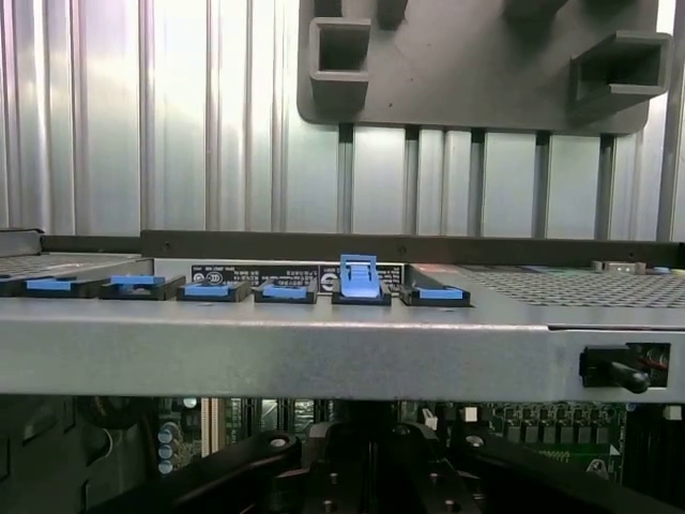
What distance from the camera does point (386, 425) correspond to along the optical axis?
112 millimetres

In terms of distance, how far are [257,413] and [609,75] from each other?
0.28m

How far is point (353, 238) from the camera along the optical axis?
241 millimetres

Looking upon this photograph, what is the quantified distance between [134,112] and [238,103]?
61 millimetres

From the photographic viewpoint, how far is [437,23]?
241mm

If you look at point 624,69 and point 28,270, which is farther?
point 624,69

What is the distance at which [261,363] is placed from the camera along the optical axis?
8.8 cm

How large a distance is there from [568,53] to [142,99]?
0.824ft

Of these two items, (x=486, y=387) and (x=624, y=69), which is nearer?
(x=486, y=387)

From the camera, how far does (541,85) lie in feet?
0.81

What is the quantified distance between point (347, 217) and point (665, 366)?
0.18m

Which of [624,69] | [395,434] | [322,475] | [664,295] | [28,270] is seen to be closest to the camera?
[322,475]

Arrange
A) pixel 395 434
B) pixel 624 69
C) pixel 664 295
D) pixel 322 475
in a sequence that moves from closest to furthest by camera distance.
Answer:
pixel 322 475, pixel 395 434, pixel 664 295, pixel 624 69

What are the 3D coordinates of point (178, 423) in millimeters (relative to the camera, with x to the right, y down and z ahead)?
(-94, 93, 241)

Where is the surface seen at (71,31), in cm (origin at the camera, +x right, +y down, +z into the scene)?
(-15.7, -13.4, 24.2)

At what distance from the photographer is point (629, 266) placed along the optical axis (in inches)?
8.98

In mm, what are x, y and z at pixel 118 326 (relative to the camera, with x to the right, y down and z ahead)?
(-46, 13, 87)

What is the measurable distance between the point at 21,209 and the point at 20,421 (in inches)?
6.02

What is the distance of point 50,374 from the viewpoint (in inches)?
3.44

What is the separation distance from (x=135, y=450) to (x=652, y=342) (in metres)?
0.24

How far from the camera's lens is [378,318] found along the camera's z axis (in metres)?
0.09

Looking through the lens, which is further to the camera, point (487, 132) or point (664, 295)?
point (487, 132)

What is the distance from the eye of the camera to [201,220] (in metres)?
0.25
